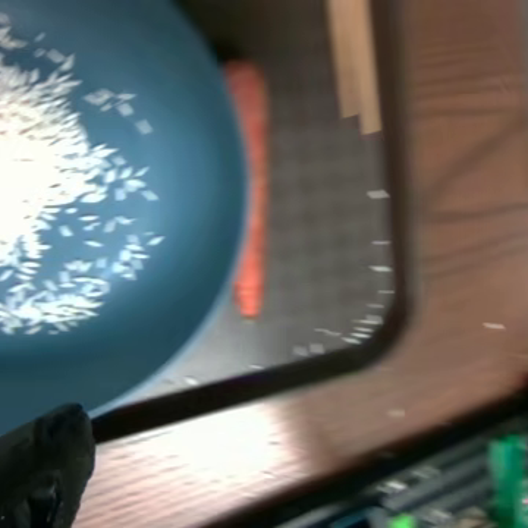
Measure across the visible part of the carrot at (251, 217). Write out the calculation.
Real size ≈ 13.6 cm
Edges: (245, 61), (255, 318)
Size in the image = √((255 − 245)² + (318 − 61)²) = 257 px
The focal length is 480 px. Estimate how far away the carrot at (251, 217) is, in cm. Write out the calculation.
Distance from the camera = focal length × real size / size in the image = 480 × 13.6 / 257 = 25.4 cm
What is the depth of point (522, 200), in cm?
32.4
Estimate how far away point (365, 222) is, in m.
0.284
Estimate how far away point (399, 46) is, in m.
0.272
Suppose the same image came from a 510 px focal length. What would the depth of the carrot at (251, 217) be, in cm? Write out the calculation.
Distance from the camera = focal length × real size / size in the image = 510 × 13.6 / 257 = 27.0 cm
